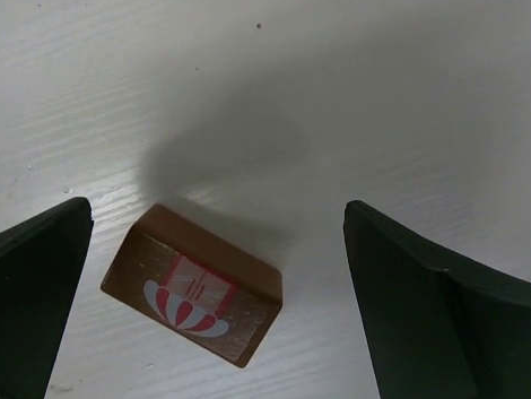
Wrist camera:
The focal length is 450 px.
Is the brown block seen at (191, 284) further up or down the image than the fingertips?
Down

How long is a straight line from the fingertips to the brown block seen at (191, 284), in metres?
Roughly 0.028 m

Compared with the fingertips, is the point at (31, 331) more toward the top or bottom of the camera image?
Bottom

